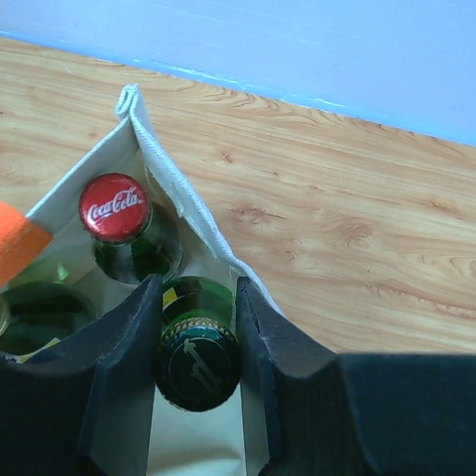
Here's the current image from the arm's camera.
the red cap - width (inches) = 1
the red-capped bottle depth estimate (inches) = 6
